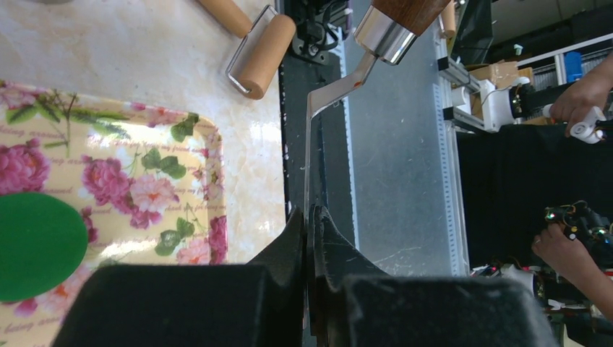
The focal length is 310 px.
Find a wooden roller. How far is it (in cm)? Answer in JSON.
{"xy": [258, 72], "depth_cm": 31.3}
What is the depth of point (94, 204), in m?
0.219
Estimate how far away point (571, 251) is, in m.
0.689
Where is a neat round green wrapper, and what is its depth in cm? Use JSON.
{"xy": [43, 230], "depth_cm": 19.4}
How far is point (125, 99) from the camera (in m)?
0.246
